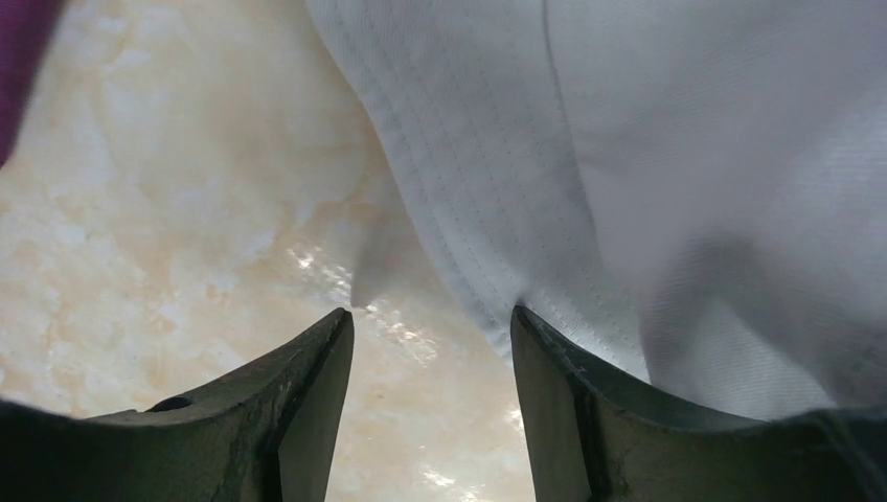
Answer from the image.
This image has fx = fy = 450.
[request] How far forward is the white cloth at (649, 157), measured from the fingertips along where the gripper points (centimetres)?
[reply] roughly 1.3 cm
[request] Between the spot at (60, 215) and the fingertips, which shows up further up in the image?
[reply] the spot at (60, 215)
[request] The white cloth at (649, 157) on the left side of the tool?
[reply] no
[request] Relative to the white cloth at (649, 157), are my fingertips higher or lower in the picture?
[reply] lower
